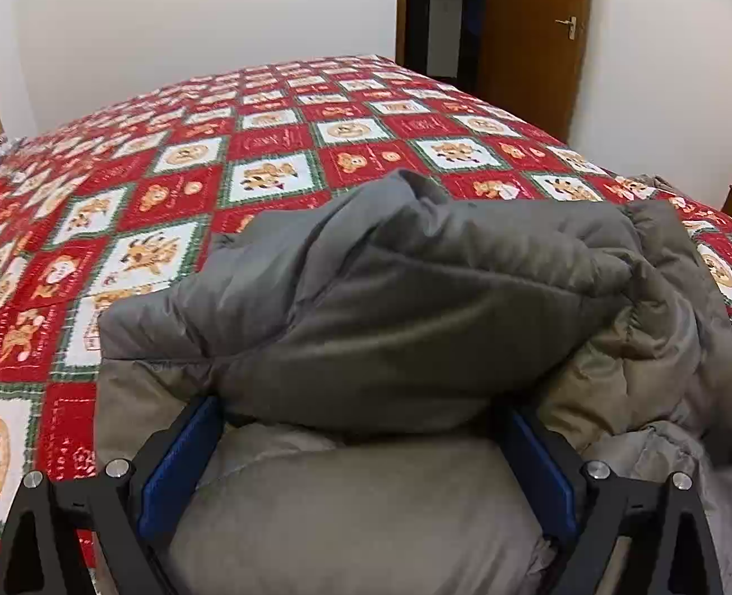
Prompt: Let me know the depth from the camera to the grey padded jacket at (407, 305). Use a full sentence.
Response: The camera is 0.086 metres from the grey padded jacket at (407, 305).

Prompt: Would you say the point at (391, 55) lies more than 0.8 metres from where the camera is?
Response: yes

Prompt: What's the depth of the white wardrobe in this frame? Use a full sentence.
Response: I can't tell, because I don't see any white wardrobe.

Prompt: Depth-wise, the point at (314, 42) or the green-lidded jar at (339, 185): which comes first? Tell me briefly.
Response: The camera can't see the green-lidded jar from here.

